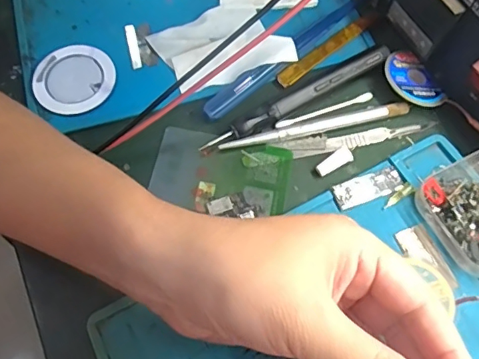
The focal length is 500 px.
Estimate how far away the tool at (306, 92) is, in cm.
33.1
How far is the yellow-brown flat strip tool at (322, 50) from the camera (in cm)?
35.6
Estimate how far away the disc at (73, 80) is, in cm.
35.1
